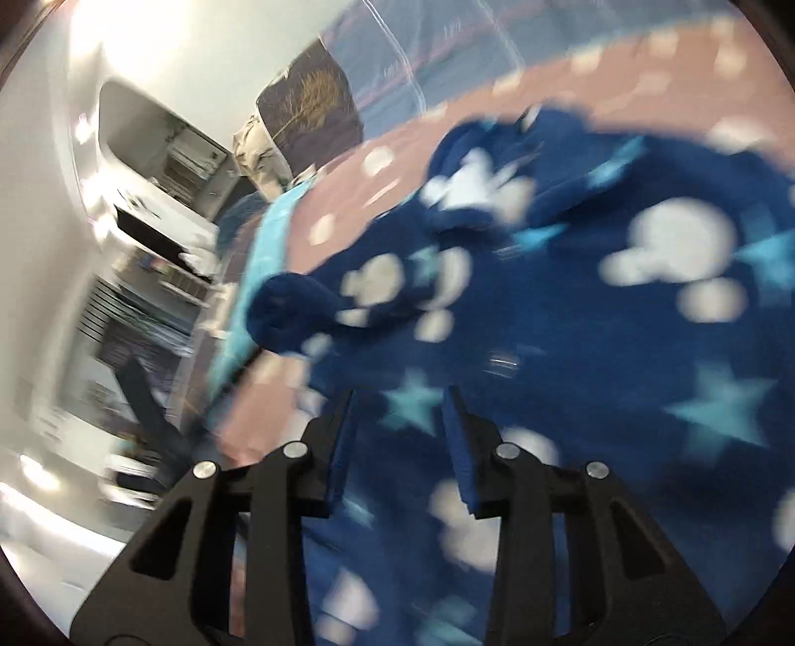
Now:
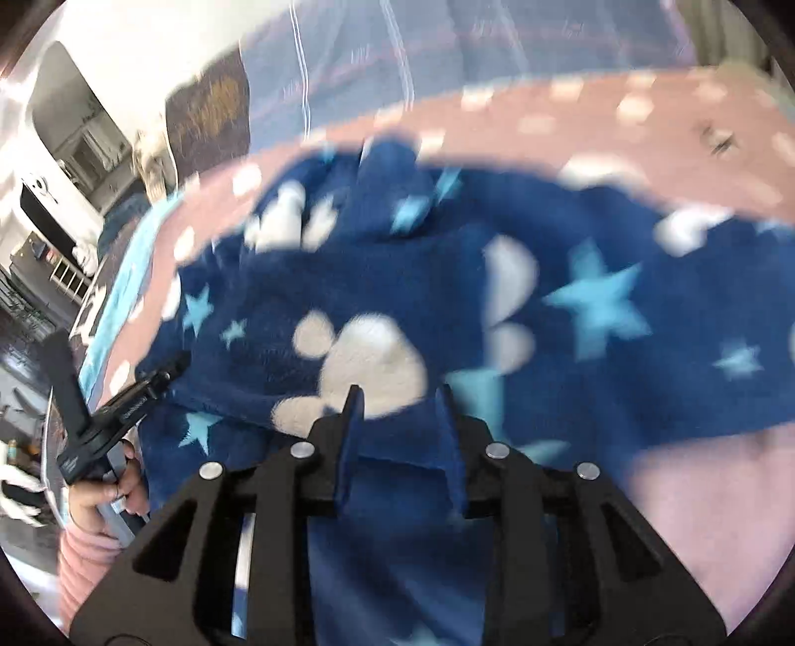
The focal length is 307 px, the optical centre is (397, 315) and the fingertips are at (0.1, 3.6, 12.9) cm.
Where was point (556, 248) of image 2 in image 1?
[734, 210]
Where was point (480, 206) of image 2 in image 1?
[656, 171]
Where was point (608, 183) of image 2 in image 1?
[752, 147]
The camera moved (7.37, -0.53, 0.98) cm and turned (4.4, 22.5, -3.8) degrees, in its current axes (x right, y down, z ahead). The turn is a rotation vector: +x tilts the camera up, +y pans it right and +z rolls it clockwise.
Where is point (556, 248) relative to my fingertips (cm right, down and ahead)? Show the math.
Match in image 1: (734, 210)
Lens distortion: too large to triangulate
Depth ~ 15.5 cm
Right of the camera ~ 9.1 cm
Down from the camera ~ -3.8 cm
Offset = (right, down, depth) - fingertips = (9.1, -3.8, 15.5) - (0.1, 3.6, 12.9) = (9.0, -7.4, 2.6) cm
Between the fingers? no
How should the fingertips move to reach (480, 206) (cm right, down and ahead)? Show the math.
Match in image 1: (656, 171)
Lens distortion: too large to triangulate
Depth ~ 19.1 cm
Right of the camera ~ 5.6 cm
Down from the camera ~ -7.3 cm
Offset = (right, down, depth) - fingertips = (5.6, -7.3, 19.1) - (0.1, 3.6, 12.9) = (5.5, -10.9, 6.2) cm
Between the fingers? no
